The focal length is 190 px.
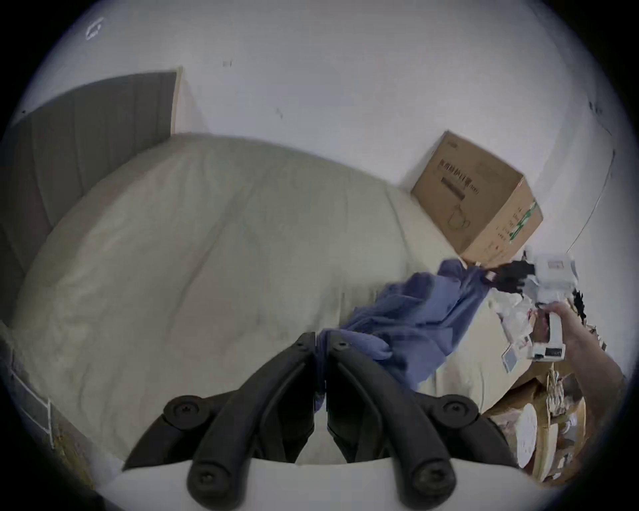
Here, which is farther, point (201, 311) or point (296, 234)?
point (296, 234)

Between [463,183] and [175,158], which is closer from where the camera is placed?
[175,158]

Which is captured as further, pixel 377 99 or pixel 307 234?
pixel 377 99

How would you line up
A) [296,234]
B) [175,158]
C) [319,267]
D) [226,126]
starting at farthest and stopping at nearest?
1. [226,126]
2. [175,158]
3. [296,234]
4. [319,267]

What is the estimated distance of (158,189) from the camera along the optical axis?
360mm

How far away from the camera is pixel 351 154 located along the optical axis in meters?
0.950

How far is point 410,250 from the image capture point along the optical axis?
55.7cm

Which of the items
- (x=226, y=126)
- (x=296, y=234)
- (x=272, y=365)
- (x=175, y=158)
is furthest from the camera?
(x=226, y=126)

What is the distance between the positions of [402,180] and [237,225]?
108.5 centimetres

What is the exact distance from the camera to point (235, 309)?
257 millimetres

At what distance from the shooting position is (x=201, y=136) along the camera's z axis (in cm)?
70.3

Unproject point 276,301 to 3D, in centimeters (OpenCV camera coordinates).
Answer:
(-6.9, 7.2, 29.3)

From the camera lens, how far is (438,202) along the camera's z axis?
0.901m

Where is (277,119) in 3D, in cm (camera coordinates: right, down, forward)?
(-21.3, -68.7, 77.8)

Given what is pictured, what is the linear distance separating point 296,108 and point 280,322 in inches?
37.81

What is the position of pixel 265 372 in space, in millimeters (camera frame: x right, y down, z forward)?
(-23, 49, 68)

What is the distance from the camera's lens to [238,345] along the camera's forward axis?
0.224 meters

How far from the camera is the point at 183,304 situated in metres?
0.227

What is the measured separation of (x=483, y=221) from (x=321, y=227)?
0.733 meters

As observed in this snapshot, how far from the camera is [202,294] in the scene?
0.820ft

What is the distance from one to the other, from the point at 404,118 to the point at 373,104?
19.6 centimetres

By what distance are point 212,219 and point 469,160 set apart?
3.713 feet

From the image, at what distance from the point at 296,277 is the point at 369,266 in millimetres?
185
